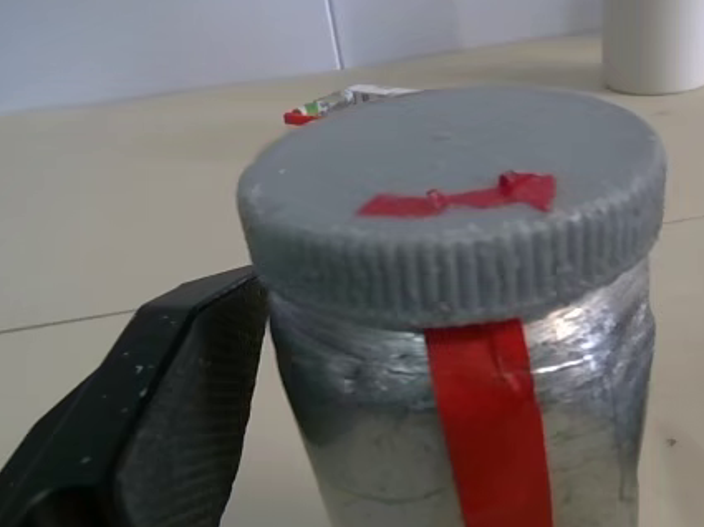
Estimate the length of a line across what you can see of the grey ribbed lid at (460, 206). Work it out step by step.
Physical size ≈ 4.4 cm
Endpoints: (244, 227), (663, 187)
Size in pixels = √((663 - 244)² + (227 - 187)²) = 421 px
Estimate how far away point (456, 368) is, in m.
0.066
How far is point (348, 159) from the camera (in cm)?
7.3
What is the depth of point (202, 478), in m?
0.070
